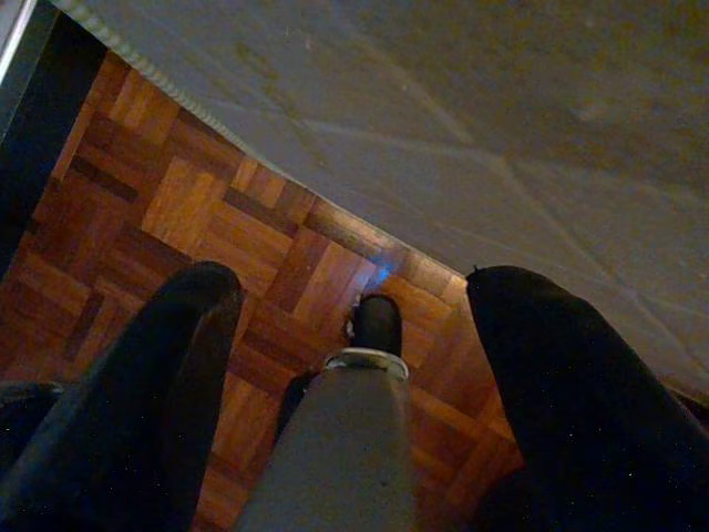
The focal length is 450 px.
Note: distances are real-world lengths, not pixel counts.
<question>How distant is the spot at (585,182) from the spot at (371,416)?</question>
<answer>approx. 0.163 m</answer>
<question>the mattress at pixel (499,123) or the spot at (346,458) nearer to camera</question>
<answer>the mattress at pixel (499,123)</answer>
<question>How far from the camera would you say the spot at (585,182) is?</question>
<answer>approx. 0.104 m</answer>
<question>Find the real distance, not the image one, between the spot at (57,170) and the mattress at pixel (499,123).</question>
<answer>approx. 0.781 m</answer>
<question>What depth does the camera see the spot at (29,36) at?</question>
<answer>approx. 0.578 m</answer>
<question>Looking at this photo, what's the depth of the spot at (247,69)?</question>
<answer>approx. 0.160 m</answer>
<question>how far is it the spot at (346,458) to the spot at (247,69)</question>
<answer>approx. 0.157 m</answer>
